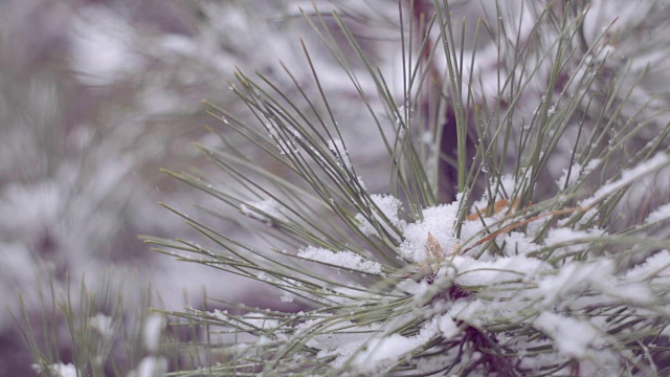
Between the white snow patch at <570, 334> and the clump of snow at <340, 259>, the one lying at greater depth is the clump of snow.
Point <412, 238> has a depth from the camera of thirty-nine centimetres.
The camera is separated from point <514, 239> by thirty-eight centimetres.
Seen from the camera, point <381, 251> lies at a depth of thirty-nine centimetres.
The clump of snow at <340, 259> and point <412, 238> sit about three centimetres from each other.
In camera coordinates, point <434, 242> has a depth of thirty-eight centimetres.
